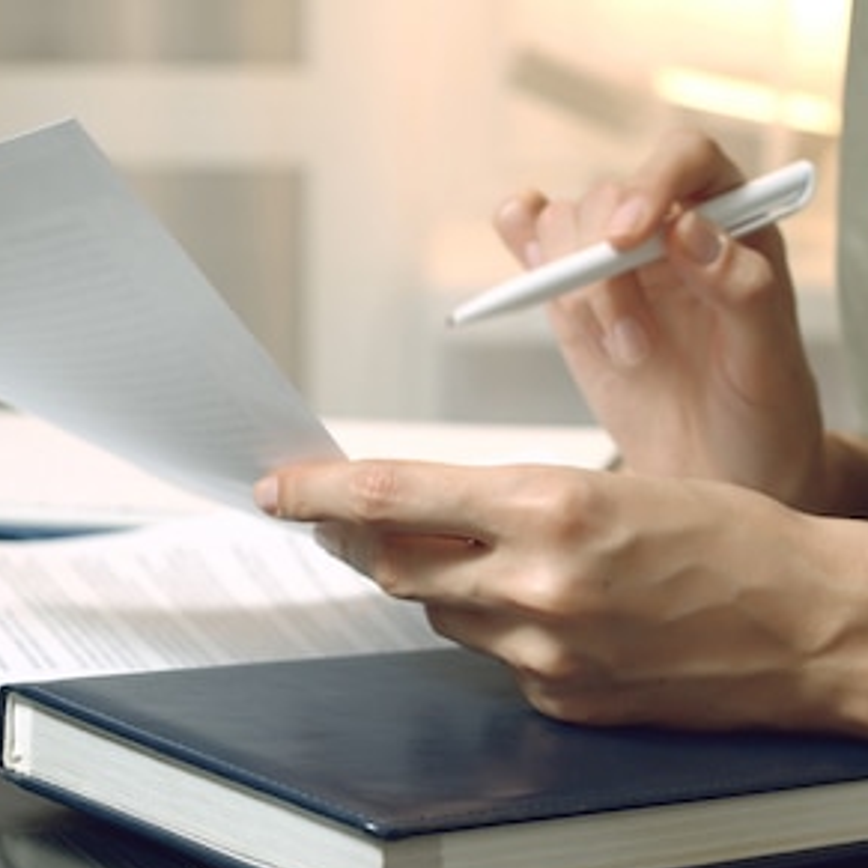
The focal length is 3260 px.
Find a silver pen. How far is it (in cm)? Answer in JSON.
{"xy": [615, 260], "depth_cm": 111.5}
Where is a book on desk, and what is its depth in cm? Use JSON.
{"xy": [442, 785], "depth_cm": 80.3}
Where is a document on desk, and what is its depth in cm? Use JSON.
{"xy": [52, 609], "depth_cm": 106.4}
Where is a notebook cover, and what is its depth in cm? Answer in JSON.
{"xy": [434, 747], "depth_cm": 84.1}
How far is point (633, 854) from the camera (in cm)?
81.1
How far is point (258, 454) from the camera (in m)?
0.953
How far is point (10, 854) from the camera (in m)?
0.831
